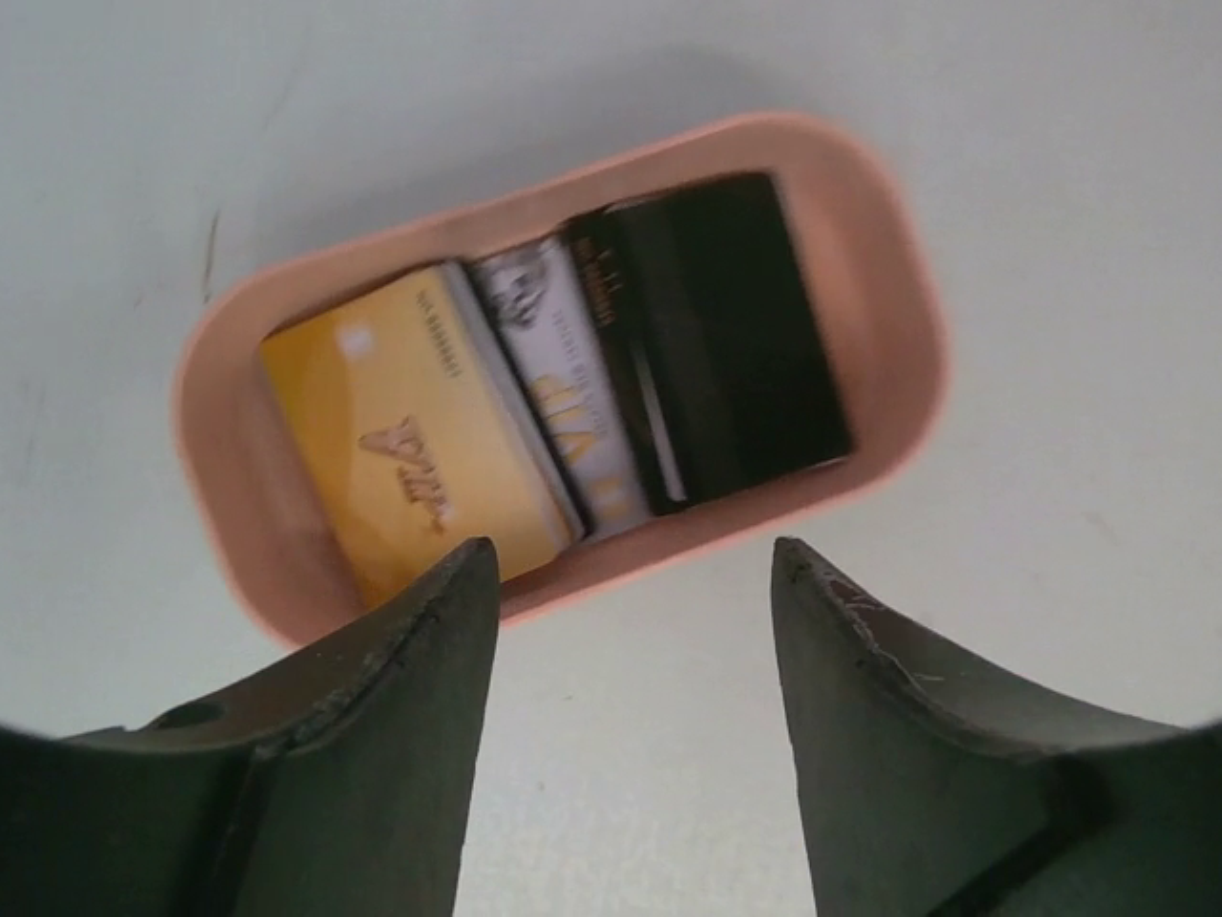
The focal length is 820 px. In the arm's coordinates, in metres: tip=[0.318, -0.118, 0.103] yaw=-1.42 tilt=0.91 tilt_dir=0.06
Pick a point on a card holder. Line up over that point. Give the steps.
Card holder: pixel (871, 354)
Going straight down, the gripper lands at: (599, 530)
Error right in the image ≈ 0.080 m
Error up in the image ≈ 0.052 m
Image right, in the arm's axes = (cos(yaw), sin(yaw)) = (cos(-1.42), sin(-1.42)) = (0.150, -0.989)
Image up, in the arm's axes = (-sin(yaw), cos(yaw)) = (0.989, 0.150)
Move = error right * image right + error up * image up = 0.080 * (0.150, -0.989) + 0.052 * (0.989, 0.150) = (0.063, -0.071) m
New position = tip + move = (0.318, -0.118) + (0.063, -0.071) = (0.381, -0.189) m
Length of the move = sqrt(0.063^2 + (-0.071)^2) = 0.095 m
Lined up before moving (within 0.02 m)? 0.095 >= 0.02, so no
